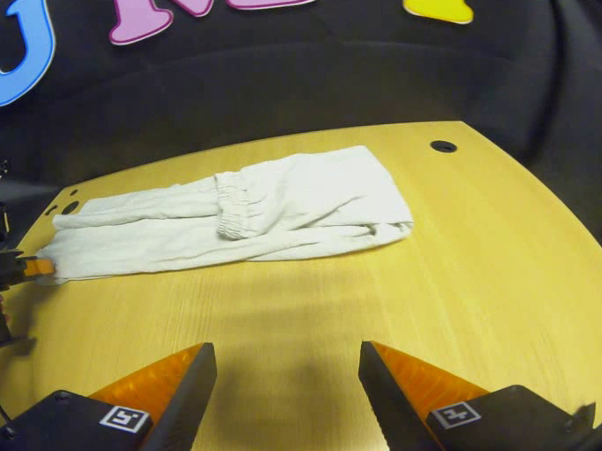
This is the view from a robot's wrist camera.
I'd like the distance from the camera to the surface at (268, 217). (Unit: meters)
Estimated at 0.373 m.
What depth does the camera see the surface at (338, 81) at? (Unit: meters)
Roughly 0.492 m from the viewpoint.
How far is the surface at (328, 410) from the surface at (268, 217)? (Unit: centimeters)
Approximately 27.2 cm.
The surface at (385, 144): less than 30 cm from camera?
no
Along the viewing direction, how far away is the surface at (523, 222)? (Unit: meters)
It's roughly 0.336 m from the lens.
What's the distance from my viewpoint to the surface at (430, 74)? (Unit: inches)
About 19.1 in from the camera.
